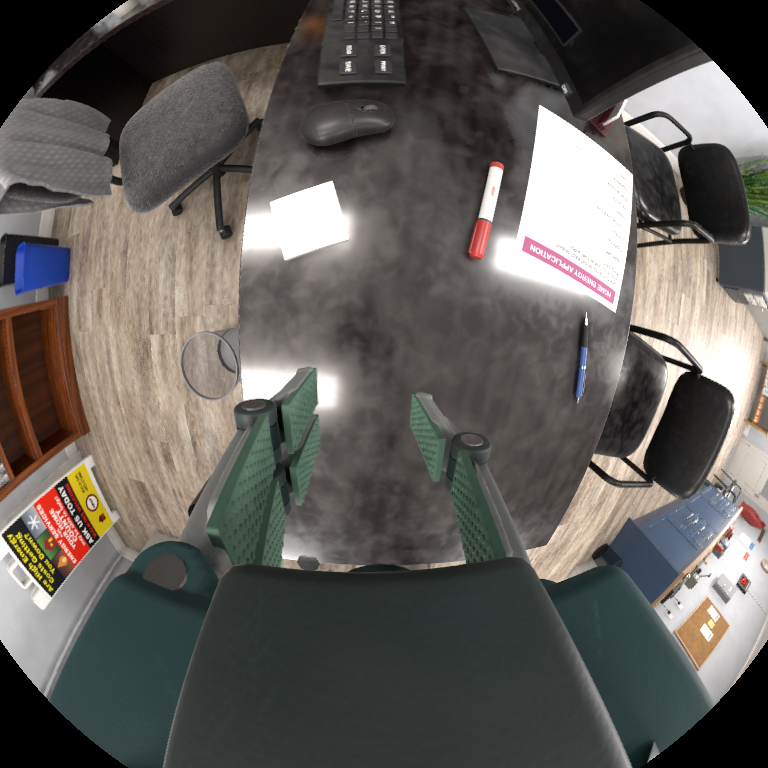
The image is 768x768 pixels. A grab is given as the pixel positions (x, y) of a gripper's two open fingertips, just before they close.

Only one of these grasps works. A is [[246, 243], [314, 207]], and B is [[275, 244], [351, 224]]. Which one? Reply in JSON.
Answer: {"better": "B", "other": "finger_hits_object"}

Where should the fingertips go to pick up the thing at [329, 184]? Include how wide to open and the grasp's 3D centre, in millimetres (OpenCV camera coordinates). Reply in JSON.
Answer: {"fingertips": [[273, 234], [347, 209]], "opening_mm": 90, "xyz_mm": [-85, -185, 271]}

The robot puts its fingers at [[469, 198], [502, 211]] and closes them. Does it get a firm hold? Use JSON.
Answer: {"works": true}

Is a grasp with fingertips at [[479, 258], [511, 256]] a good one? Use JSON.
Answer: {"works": false, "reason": "finger_hits_object"}

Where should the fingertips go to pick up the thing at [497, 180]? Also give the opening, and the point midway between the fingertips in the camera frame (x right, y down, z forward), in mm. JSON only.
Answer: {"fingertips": [[471, 203], [498, 215]], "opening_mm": 38, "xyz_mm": [122, -210, 274]}

